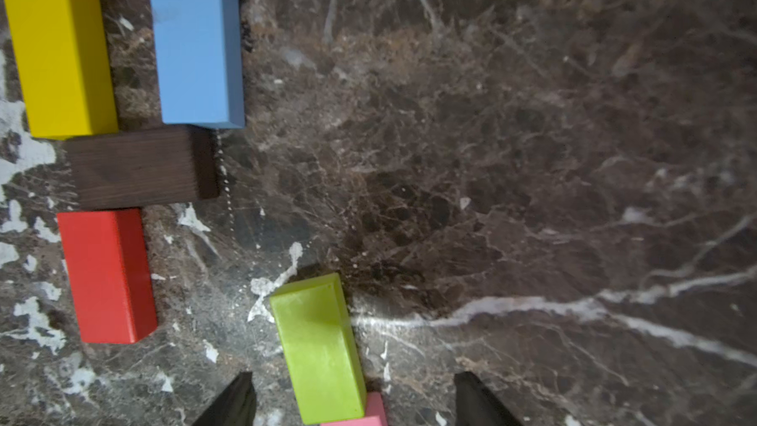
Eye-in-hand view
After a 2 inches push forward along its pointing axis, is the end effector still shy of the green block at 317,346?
no
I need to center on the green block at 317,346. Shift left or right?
I'd say left.
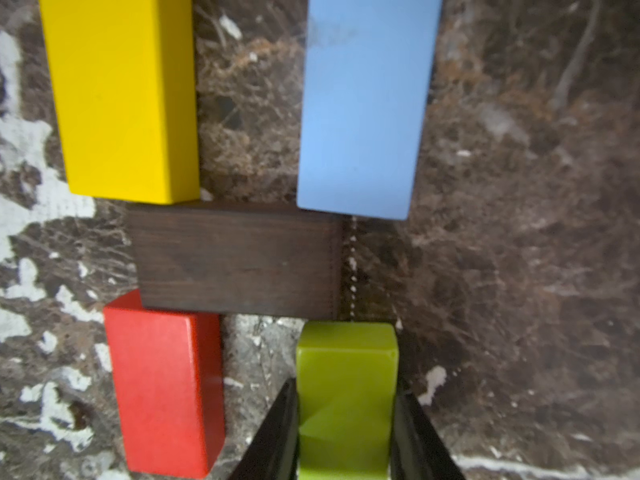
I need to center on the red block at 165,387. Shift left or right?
I'd say left.
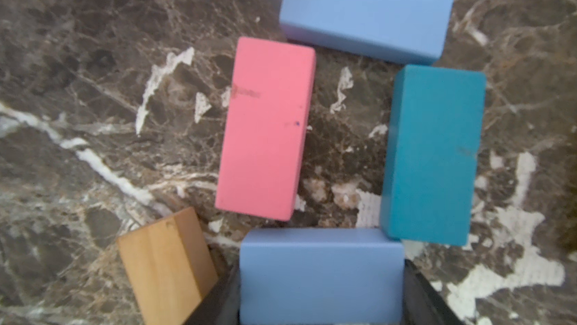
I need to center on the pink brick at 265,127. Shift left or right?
I'd say left.
